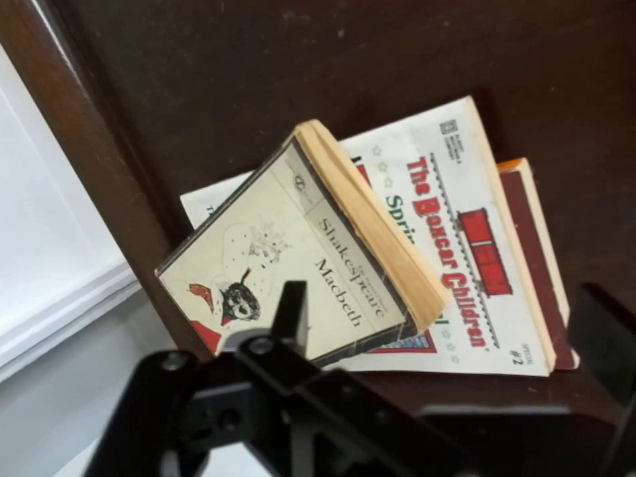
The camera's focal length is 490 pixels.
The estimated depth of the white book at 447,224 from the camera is 21.2 cm.
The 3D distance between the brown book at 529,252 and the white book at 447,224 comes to 3.7 cm.
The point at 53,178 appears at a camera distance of 135.9 cm.
